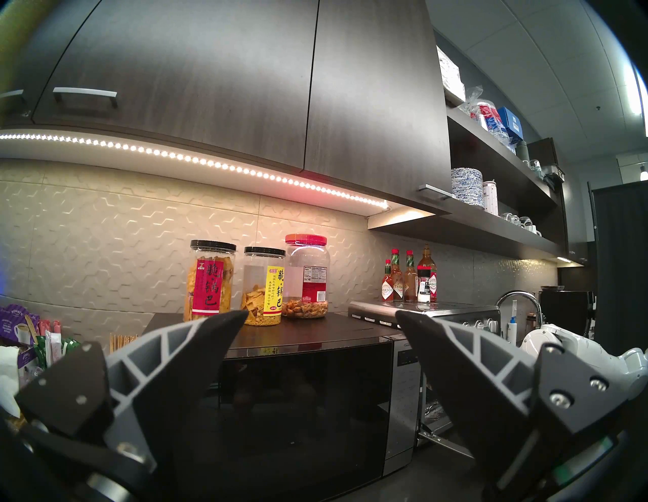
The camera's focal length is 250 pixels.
- The spot at pixel (262, 280) further away than the spot at pixel (461, 188)? Return a boolean.
- false
- What distance is the spot at pixel (115, 192) from the camera at? No need to be exact. Use a full sentence.
- The spot at pixel (115, 192) lies at roughly 22 inches from the camera.
- Which object lies further away from the lens, the spot at pixel (227, 81) or the spot at pixel (114, 291)? Use a full sentence.
- Measured from the camera, the farther of the spot at pixel (227, 81) and the spot at pixel (114, 291) is the spot at pixel (114, 291).
